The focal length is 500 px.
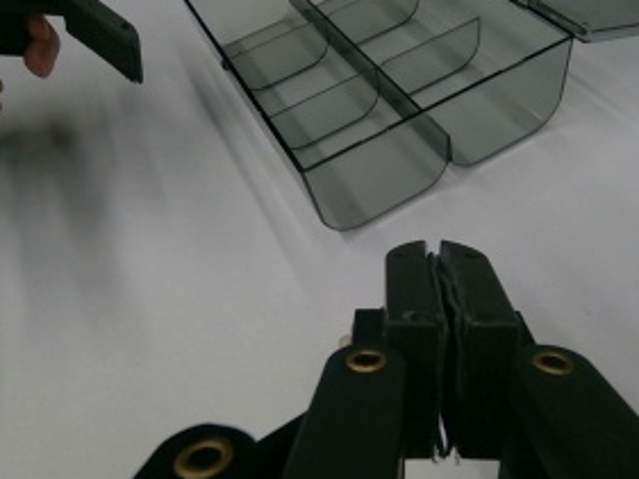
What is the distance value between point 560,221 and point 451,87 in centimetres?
9.8

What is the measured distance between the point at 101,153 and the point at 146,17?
13.9cm

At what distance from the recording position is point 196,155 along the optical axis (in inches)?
10.63

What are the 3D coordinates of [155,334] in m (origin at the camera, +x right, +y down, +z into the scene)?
(-0.065, 0.039, 0.209)

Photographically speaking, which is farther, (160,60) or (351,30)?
(160,60)

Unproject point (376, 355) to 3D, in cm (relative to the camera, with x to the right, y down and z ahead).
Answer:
(0.8, 1.6, 6.9)

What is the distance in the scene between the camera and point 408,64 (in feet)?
0.776

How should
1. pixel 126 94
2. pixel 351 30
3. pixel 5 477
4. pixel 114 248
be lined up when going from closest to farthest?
pixel 5 477, pixel 114 248, pixel 351 30, pixel 126 94

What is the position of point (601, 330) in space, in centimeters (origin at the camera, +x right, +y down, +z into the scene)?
(9.7, 3.1, 15.8)

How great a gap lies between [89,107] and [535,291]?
0.925ft

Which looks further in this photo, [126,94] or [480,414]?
[126,94]

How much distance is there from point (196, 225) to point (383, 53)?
142 millimetres

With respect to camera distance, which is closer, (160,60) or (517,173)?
(517,173)

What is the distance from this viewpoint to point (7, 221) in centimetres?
27.7

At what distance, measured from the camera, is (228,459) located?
0.190ft

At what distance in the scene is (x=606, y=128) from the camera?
0.209m

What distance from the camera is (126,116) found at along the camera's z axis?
30.7 cm

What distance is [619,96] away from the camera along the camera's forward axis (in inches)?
8.57

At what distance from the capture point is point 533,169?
20.6cm

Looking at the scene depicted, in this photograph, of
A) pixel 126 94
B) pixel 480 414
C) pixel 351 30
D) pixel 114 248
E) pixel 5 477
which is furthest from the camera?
pixel 126 94

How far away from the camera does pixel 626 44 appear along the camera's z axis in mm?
237

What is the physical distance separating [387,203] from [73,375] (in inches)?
5.67

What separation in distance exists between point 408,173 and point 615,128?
99 mm
